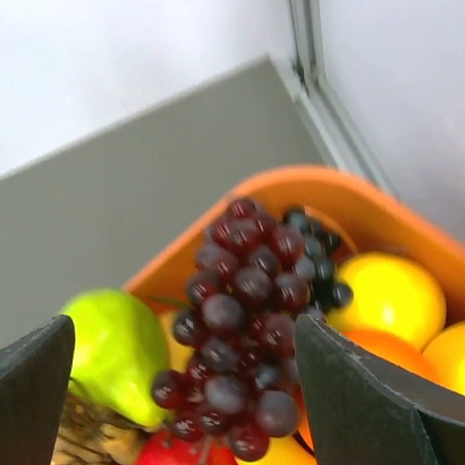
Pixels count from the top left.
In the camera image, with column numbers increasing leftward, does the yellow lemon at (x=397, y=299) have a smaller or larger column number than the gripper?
smaller
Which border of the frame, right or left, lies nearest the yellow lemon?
right
